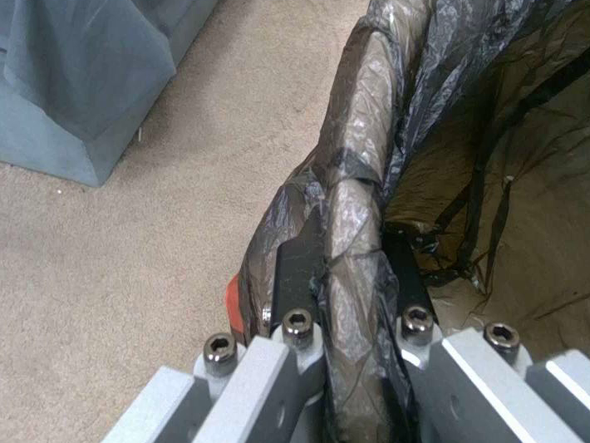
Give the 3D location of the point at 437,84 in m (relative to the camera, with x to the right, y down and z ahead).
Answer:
(0.048, -0.035, 0.134)

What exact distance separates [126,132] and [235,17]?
33.3 centimetres

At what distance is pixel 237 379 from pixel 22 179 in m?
0.707

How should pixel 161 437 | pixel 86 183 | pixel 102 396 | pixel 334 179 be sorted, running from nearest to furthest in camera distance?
pixel 161 437 < pixel 334 179 < pixel 102 396 < pixel 86 183

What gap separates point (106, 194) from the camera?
24.77 inches

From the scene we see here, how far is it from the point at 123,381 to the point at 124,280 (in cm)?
11.0

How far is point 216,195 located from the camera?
0.623 m

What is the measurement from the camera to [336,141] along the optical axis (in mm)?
118

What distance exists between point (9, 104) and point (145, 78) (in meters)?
0.211

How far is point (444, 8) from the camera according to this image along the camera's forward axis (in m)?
0.129

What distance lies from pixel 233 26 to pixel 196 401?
83.9 centimetres

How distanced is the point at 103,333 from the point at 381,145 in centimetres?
49.6

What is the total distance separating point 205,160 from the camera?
2.170 ft

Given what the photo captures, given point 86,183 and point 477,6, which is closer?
point 477,6

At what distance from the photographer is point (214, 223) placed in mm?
598

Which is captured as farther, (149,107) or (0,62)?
(149,107)

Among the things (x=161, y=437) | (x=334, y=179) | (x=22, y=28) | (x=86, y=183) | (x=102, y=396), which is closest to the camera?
(x=161, y=437)

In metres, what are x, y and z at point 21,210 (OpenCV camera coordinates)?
(-0.411, -0.013, 0.614)

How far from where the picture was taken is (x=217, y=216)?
0.603m

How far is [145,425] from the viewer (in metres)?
0.078

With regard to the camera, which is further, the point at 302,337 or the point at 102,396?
the point at 102,396

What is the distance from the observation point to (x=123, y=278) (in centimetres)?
55.5

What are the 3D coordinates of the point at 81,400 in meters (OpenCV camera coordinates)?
(-0.246, 0.154, 0.478)
